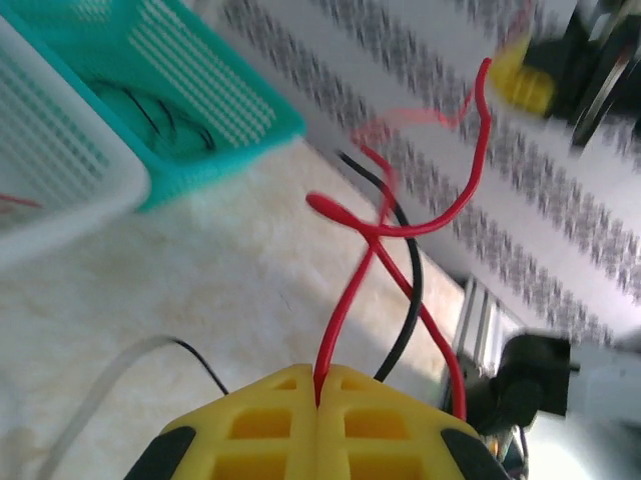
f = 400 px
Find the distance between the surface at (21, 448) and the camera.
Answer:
The surface at (21, 448) sits about 24.7 cm away.
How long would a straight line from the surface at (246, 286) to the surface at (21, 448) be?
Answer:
It's about 23.2 cm.
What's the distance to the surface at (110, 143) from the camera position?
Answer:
It's 30.5 cm away.
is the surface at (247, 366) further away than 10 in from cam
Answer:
yes
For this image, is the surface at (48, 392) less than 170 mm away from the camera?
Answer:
no
